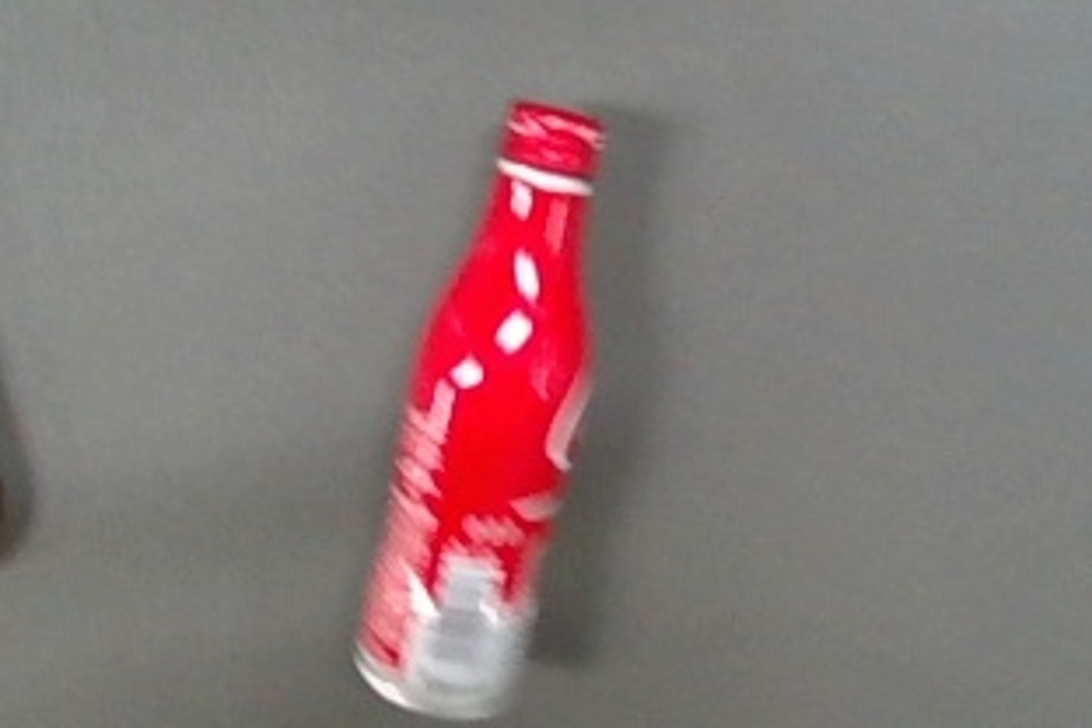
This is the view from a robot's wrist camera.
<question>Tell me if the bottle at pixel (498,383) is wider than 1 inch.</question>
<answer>Yes</answer>
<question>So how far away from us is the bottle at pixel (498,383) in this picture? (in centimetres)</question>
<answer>38.2 centimetres</answer>
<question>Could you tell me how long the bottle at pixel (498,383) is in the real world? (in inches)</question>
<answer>7.2 inches</answer>
